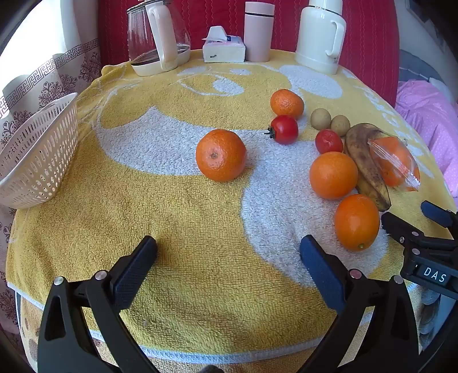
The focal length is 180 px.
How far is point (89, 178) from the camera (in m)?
0.145
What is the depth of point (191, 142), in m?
0.167
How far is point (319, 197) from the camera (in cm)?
12.9
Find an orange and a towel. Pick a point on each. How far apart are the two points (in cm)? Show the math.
Orange: at (220, 152), depth ≈ 11.9 cm
Towel: at (228, 291), depth ≈ 9.1 cm
Gap in the image plane ≈ 8.6 cm
Depth gap = 11.9 − 9.1 = 2.8 cm
Total distance = √(gap in the image plane² + depth gap²) = √(8.6² + 2.8²) = 9.0 cm
